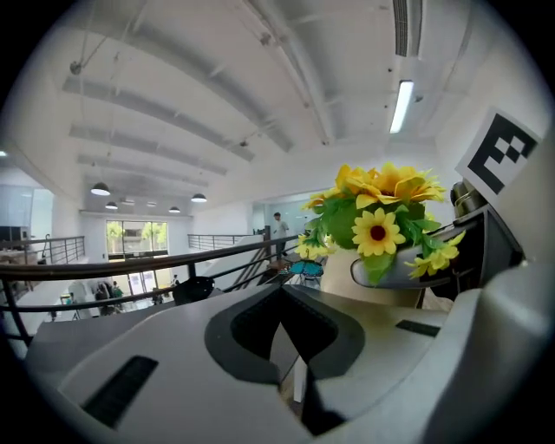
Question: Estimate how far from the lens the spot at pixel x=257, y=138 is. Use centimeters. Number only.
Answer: 289.8

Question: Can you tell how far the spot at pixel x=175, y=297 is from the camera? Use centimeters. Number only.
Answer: 61.7

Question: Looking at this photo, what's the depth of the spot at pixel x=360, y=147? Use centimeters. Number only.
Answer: 259.3

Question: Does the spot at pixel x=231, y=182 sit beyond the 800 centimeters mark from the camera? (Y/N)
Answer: N

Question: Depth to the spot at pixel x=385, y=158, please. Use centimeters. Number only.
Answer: 232.0

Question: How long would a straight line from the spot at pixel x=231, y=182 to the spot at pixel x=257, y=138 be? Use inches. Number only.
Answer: 82.8

